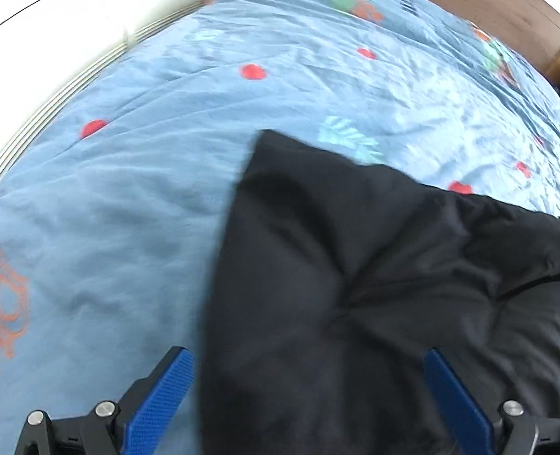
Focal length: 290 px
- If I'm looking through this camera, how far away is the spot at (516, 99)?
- Around 0.585 m
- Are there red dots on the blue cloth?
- Yes, several red dots.
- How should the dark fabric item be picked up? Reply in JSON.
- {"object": "dark fabric item", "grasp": "pinch a raised fold or edge", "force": "gentle but firm", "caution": "avoid catching the sheet underneath"}
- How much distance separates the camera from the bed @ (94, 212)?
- Around 0.246 m
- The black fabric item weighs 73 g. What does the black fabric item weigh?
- The black fabric item weighs 73 g.
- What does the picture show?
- A gripper is held over a crumpled black fabric item lying on a blue patterned cloth with red dots.
